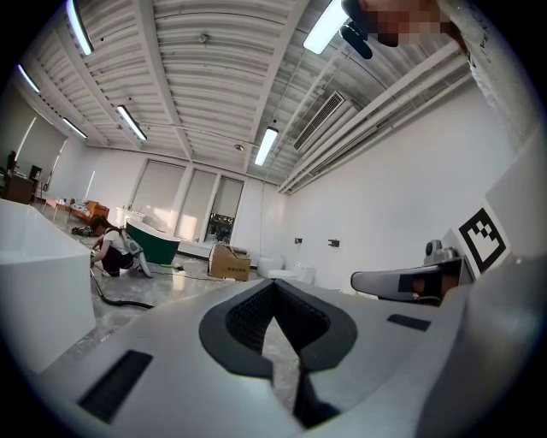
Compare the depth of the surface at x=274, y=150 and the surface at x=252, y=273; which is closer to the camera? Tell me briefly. The surface at x=274, y=150 is closer.
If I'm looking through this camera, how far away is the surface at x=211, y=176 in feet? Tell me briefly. It's about 12.2ft away.
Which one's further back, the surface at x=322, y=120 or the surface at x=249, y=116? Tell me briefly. It's the surface at x=249, y=116.
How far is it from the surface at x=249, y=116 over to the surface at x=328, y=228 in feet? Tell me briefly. Straight line: 7.9ft.
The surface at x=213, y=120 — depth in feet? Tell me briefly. Around 6.7ft.
